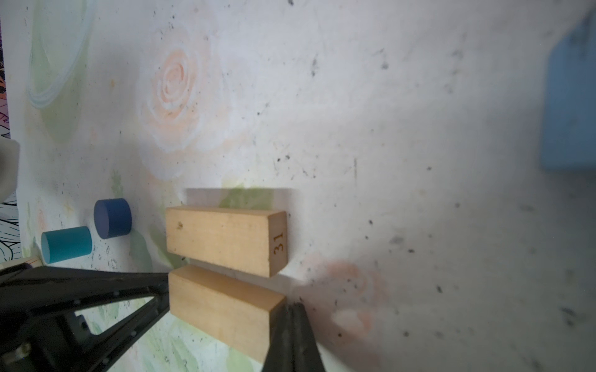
Q1. width of the dark blue cylinder at pixel (112, 216), in centimeters? Format: JSON
A1. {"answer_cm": 3.0}

Q2. Between the teal cylinder at pixel (65, 244) and the dark blue cylinder at pixel (112, 216), which is further from where the shot was taken? Format: JSON
A2. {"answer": "teal cylinder"}

